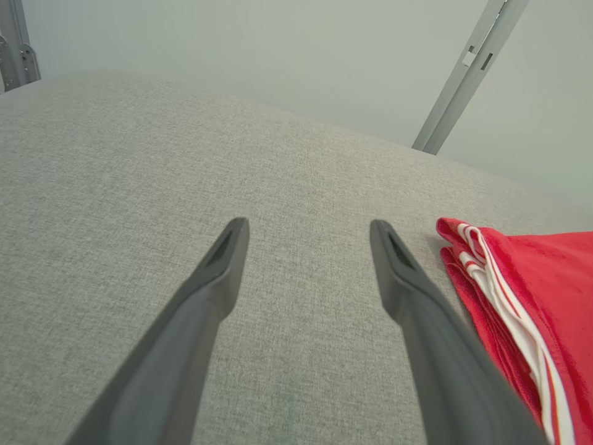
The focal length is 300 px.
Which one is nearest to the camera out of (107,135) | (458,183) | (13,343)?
(13,343)

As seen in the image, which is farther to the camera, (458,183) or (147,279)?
(458,183)

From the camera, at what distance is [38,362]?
0.449 feet

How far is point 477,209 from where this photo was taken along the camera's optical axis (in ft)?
1.084

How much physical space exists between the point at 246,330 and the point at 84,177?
17.0 cm

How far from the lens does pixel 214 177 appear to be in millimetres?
255

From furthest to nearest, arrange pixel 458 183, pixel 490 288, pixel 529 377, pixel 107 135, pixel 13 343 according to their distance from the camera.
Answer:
pixel 458 183
pixel 107 135
pixel 490 288
pixel 529 377
pixel 13 343

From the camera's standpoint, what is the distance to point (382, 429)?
0.509 ft

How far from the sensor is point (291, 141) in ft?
1.117

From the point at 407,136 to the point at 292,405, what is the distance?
0.716m

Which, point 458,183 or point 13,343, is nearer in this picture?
point 13,343

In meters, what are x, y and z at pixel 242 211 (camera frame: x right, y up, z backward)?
(-0.042, 0.009, -0.234)

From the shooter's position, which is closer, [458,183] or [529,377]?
[529,377]

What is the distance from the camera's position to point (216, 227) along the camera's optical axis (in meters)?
0.216

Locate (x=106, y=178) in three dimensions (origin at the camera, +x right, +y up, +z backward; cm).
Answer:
(-14.5, 3.3, -22.5)

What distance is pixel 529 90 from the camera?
0.646 metres

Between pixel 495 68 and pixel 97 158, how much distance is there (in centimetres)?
76.1

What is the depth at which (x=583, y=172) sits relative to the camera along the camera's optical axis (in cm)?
74.6

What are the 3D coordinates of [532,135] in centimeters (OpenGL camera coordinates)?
(57.0, 20.9, -70.5)

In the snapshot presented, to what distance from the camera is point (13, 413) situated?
12.4cm

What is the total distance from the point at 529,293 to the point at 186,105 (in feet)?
1.234

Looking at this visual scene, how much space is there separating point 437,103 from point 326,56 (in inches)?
10.90

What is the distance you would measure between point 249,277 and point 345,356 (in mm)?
74
